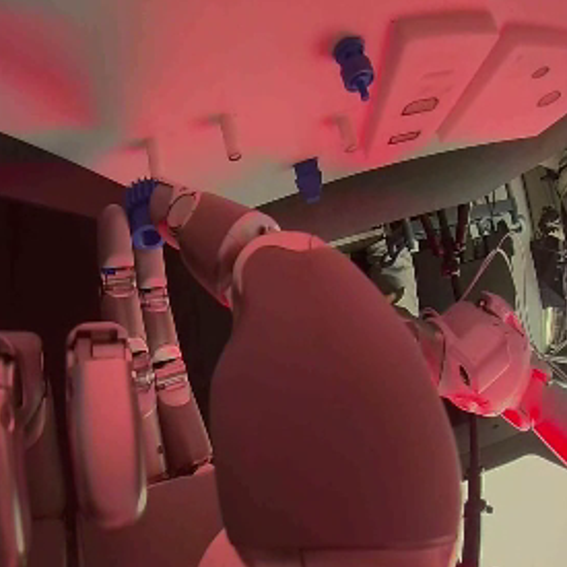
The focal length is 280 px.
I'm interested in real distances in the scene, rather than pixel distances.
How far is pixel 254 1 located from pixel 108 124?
0.078 metres

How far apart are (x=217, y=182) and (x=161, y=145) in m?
0.070

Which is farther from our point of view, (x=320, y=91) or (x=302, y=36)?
(x=320, y=91)

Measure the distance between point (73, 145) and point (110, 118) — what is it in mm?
24

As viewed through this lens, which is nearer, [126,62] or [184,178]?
[126,62]

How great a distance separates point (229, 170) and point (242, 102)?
0.066 meters

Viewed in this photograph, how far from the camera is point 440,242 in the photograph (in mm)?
758

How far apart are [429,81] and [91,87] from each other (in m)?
0.161

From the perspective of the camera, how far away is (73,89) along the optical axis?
0.252ft

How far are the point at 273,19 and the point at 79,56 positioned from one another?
7.0 centimetres

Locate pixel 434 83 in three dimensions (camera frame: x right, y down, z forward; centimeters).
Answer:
(8.6, -8.7, 13.3)

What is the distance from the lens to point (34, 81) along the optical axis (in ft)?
0.206

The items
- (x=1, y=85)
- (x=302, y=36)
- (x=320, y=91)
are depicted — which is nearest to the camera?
(x=1, y=85)

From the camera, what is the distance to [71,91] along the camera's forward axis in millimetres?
77

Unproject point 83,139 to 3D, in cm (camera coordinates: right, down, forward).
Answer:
(-9.1, -5.8, 10.3)

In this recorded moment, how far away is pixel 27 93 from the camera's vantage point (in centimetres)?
6.5

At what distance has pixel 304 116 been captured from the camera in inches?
6.18

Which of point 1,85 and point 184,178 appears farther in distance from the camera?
point 184,178

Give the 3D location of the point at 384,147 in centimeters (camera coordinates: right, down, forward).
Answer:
(8.0, -8.3, 20.4)

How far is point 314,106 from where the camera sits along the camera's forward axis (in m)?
0.149

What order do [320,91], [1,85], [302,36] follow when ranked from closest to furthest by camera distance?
1. [1,85]
2. [302,36]
3. [320,91]

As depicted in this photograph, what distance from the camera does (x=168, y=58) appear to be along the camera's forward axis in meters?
0.087

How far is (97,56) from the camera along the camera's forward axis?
0.071 meters
